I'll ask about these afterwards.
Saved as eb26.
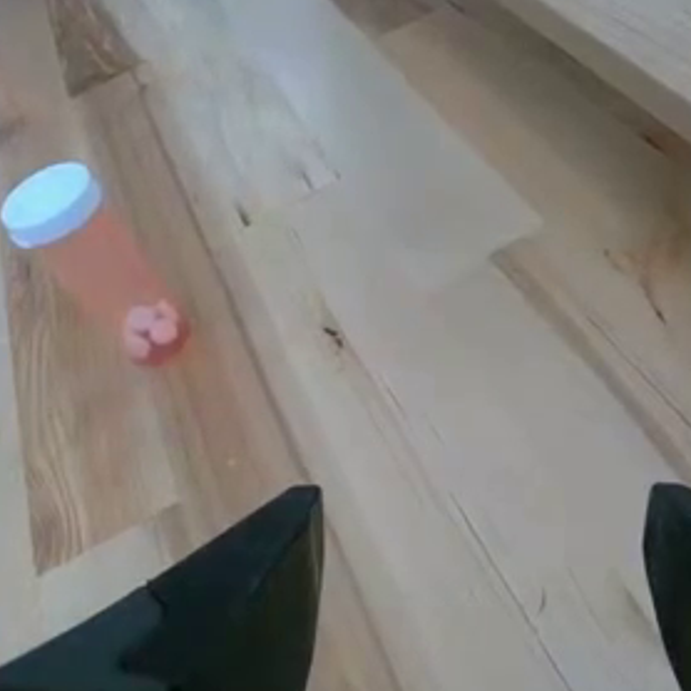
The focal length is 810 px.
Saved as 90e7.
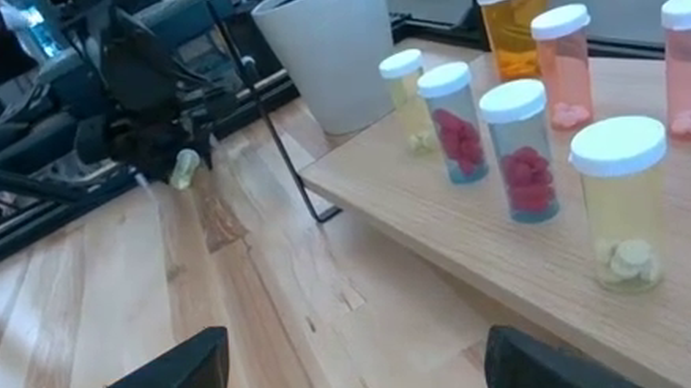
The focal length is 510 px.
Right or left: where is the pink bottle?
Right
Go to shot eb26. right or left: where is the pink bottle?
Left
